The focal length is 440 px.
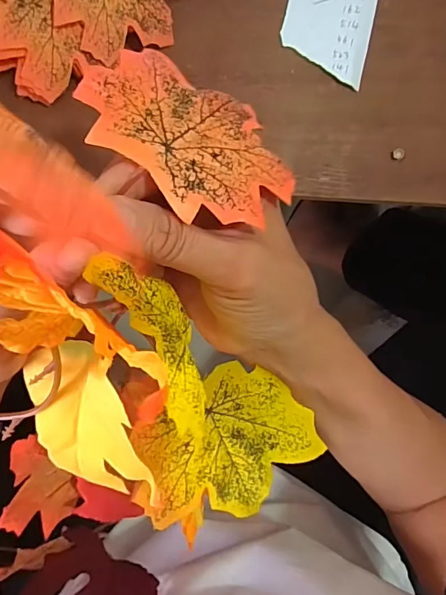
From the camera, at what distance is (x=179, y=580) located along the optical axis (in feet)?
0.955

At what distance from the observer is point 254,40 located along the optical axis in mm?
304

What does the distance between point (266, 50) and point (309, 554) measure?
332mm

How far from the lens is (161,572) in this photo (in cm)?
29.8

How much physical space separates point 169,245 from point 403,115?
0.257 m

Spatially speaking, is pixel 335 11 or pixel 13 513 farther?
pixel 335 11

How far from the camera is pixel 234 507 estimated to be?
0.238m

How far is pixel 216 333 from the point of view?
0.207 meters

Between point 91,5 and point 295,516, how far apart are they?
0.400 metres

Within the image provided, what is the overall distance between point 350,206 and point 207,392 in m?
0.566

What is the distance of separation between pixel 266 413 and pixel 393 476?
0.121 meters

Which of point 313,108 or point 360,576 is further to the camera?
point 313,108

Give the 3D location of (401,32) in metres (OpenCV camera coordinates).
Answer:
(0.131, -0.196, 0.322)

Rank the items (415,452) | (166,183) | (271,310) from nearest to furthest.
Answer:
(166,183), (271,310), (415,452)

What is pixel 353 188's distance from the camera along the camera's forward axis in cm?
32.7

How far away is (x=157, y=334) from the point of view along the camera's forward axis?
0.151m

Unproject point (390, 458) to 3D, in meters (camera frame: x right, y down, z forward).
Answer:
(0.098, 0.094, 0.278)

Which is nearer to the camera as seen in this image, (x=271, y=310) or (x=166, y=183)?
(x=166, y=183)

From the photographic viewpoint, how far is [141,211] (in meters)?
0.157

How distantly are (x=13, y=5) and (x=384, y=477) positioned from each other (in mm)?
371

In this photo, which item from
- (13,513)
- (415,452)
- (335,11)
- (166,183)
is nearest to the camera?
(166,183)

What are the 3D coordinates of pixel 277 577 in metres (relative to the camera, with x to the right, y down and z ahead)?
(0.031, 0.163, 0.277)

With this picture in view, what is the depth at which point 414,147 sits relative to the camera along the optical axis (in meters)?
0.331
